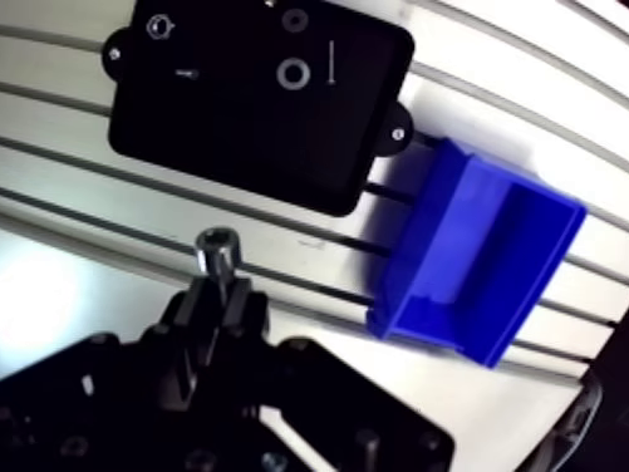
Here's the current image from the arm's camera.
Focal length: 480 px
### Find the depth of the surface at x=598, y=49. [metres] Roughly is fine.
I'd estimate 0.32 metres.

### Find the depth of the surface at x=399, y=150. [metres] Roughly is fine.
I'd estimate 0.35 metres.

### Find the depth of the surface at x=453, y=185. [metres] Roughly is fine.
I'd estimate 0.30 metres.

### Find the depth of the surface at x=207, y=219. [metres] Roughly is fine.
I'd estimate 0.39 metres.

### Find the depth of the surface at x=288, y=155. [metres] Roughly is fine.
I'd estimate 0.36 metres.

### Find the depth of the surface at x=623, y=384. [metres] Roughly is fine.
I'd estimate 1.69 metres.

